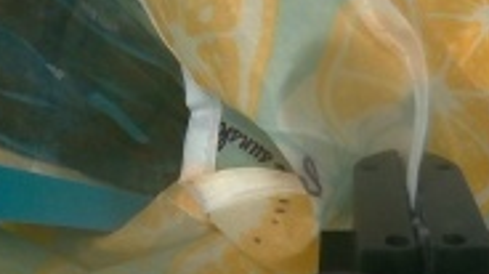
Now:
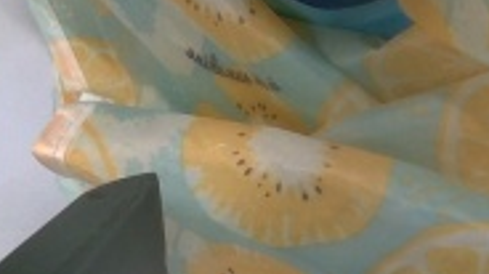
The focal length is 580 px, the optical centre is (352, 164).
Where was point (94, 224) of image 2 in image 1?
on the gripper
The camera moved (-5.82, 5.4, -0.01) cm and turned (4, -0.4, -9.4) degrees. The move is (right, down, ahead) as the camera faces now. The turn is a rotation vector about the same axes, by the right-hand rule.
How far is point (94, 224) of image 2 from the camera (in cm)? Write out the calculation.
Same point in image 1: it moves with the camera, so can't triangulate
Estimated depth: about 7.8 cm
